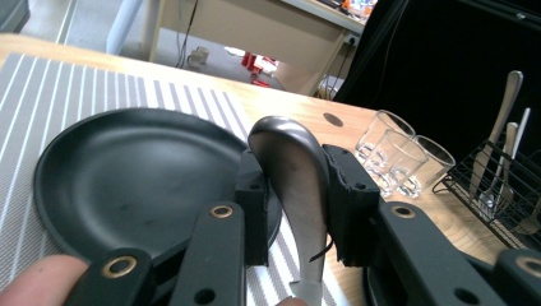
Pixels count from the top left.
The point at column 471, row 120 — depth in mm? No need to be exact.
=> 1215 mm.
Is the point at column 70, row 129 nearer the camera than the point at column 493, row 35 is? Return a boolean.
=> True
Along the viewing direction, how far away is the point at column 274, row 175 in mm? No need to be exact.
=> 91 mm.
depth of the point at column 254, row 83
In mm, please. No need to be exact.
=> 2215 mm.
